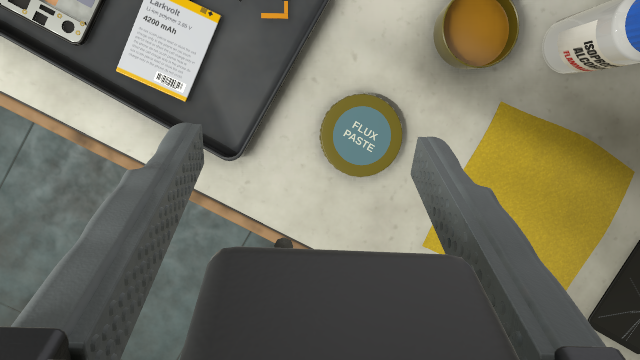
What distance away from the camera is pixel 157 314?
3.831ft

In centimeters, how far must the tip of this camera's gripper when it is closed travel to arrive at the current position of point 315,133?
21.2

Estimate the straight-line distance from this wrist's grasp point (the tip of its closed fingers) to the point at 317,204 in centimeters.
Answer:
22.1

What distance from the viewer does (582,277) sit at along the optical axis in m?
0.42

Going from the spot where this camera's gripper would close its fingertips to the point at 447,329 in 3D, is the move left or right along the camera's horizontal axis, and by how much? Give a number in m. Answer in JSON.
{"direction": "right", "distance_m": 0.016}

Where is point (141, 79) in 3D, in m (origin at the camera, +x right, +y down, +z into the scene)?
(-0.145, -0.082, 0.354)

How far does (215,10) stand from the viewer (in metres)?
0.36

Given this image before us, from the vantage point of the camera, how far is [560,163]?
0.40 meters

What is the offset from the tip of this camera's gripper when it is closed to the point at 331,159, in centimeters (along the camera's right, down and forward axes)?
(1.4, -0.6, 20.3)

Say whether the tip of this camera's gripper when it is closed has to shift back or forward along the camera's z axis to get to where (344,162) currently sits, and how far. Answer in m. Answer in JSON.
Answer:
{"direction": "forward", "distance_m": 0.205}

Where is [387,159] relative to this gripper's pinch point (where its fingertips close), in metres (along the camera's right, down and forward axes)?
(0.062, -0.006, 0.207)

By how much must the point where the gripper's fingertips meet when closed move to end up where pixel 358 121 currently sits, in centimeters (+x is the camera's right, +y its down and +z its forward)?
(3.6, -3.8, 20.1)

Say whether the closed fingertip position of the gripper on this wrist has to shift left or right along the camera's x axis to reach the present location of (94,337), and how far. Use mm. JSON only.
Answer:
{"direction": "left", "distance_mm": 37}

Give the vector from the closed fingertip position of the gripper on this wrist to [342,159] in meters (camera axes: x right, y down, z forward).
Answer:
(0.023, -0.006, 0.204)

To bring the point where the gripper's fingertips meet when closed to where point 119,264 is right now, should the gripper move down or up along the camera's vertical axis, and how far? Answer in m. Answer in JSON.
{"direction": "down", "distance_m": 0.030}

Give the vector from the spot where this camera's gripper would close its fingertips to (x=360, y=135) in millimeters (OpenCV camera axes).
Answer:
(38, -26, 202)

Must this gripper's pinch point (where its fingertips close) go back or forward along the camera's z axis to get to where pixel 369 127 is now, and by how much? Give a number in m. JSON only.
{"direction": "forward", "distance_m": 0.202}

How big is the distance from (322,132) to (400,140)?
0.222 feet

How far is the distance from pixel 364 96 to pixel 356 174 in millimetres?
66

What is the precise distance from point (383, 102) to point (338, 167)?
0.219 feet
